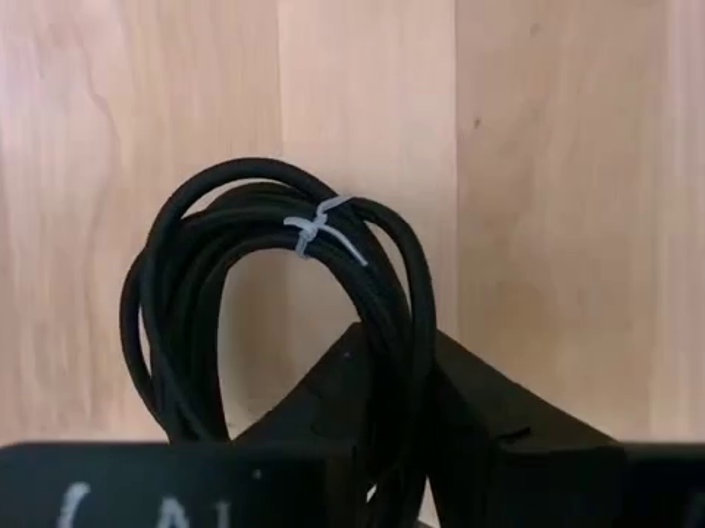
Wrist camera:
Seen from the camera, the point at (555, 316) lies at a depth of 116 millimeters.
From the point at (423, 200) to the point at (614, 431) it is 73 millimeters.
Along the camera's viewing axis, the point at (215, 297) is 109 millimeters out.
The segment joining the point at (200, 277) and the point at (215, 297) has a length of 7 millimeters.
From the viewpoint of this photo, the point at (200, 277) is 105 millimeters away.
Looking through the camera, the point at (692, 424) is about 112 millimeters away.
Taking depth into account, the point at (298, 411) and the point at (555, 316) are 76 millimeters apart.
